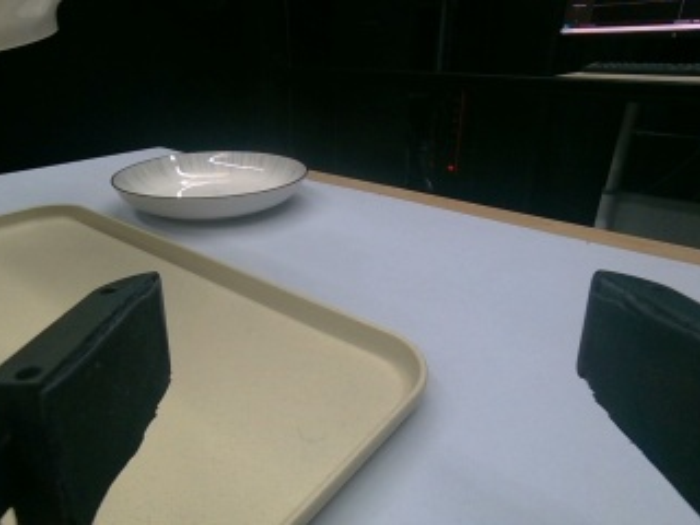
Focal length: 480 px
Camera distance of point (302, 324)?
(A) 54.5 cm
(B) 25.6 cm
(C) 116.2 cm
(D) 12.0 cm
B

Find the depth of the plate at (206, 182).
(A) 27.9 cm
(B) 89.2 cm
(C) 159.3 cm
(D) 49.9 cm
D

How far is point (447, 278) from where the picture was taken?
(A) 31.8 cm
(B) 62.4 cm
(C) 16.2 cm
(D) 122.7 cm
A

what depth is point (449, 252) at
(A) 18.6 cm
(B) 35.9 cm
B

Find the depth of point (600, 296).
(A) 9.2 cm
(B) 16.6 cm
A

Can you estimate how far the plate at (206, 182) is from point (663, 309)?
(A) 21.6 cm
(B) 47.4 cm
B

